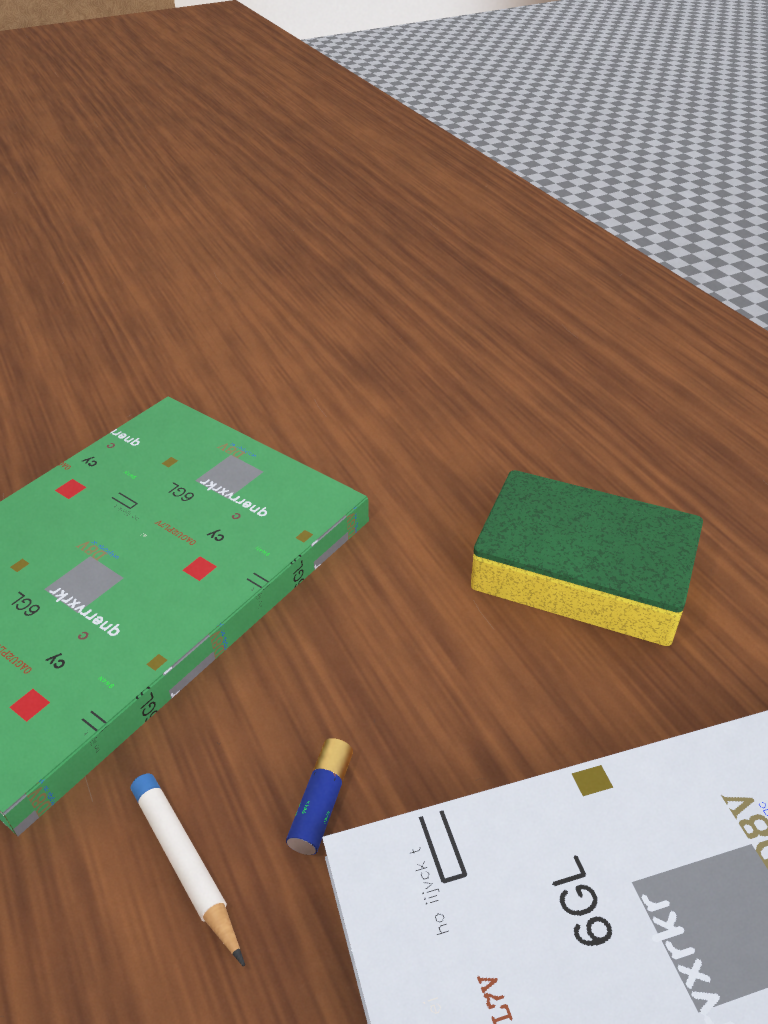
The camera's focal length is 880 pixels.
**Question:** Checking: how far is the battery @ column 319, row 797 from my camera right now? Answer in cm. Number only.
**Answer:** 38.0

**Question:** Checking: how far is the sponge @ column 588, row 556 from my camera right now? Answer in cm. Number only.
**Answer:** 45.8

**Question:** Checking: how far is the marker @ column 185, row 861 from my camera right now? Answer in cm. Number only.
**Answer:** 36.2

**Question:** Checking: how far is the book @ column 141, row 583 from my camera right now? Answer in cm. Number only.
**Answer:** 46.5

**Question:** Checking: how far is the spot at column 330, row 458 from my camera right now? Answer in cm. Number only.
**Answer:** 57.2

